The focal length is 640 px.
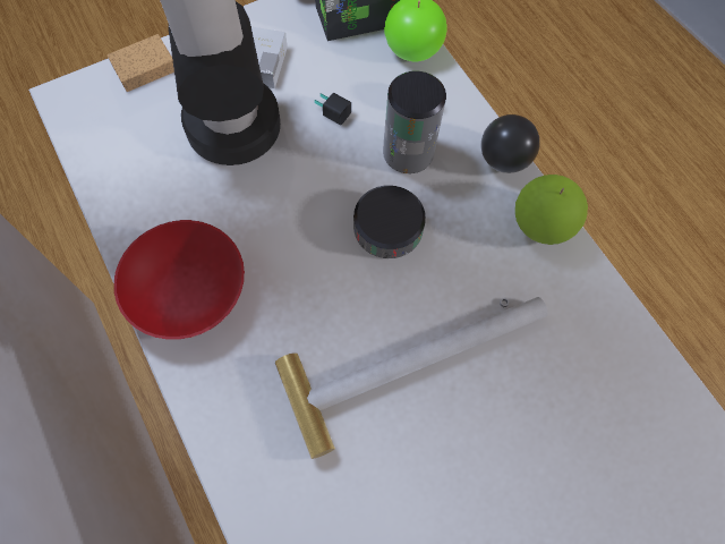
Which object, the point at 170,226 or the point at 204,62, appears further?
the point at 170,226

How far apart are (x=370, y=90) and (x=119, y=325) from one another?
0.85 m

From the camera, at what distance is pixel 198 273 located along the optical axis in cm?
75.3

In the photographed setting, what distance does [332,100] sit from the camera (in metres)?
0.83

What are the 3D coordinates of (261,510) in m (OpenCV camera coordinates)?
(-0.104, 0.244, 0.655)

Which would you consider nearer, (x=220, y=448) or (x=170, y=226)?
(x=220, y=448)

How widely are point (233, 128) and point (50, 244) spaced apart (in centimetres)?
90.1

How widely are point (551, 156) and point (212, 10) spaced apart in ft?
3.81

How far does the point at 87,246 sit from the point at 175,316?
867 millimetres

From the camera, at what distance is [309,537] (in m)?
0.65

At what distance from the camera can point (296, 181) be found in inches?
31.84

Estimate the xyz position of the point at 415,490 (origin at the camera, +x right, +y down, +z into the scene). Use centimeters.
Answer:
(5.5, 22.6, 66.6)

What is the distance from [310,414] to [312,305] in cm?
13.3

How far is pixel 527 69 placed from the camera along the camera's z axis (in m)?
1.71

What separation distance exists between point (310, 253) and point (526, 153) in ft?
0.93

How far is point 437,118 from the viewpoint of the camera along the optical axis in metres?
0.72

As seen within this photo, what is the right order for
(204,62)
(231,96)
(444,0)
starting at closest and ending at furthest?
(204,62) < (231,96) < (444,0)

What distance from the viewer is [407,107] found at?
0.71 metres

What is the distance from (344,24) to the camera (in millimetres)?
879

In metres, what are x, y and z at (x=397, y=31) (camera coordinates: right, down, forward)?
(0.045, -0.312, 0.833)

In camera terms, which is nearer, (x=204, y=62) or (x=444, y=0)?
(x=204, y=62)

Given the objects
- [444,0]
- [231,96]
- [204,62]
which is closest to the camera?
[204,62]

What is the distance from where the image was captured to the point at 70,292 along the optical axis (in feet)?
4.12
